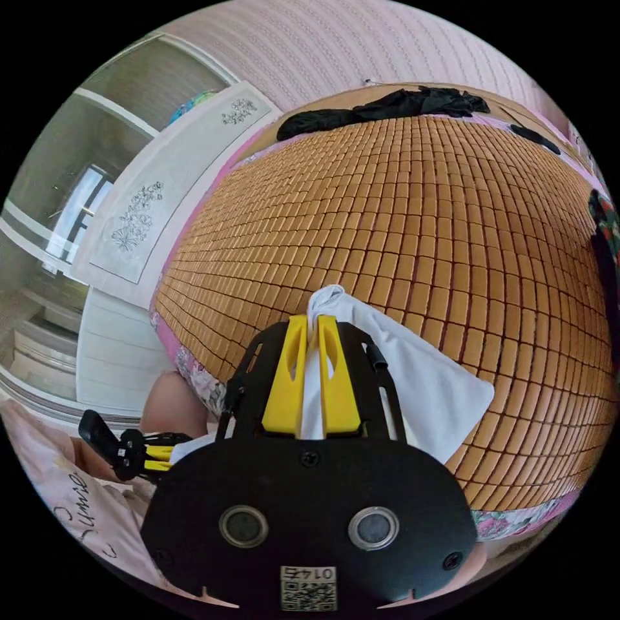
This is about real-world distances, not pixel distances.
What is the direct line distance between the spot at pixel 431,279 and the spot at pixel 369,409?
Answer: Roughly 18.0 cm.
What is the direct line distance between the spot at pixel 208,264 and the spot at pixel 187,364?
Answer: Roughly 26.2 cm.
What is the direct line distance between the spot at pixel 448,228 and the spot at pixel 224,227?
Answer: Roughly 54.5 cm.
For this image, determine the depth of the spot at pixel 208,264.
Answer: Maybe 42.9 cm.
Compute the depth of the spot at pixel 224,227 in camera coordinates.
Answer: Maybe 46.8 cm.
Does the spot at pixel 431,279 sit beyond the 12 cm mark from the camera? True or false?
Answer: true
Which one's further back, the spot at pixel 369,409 or the spot at pixel 448,228?
Answer: Farther: the spot at pixel 448,228
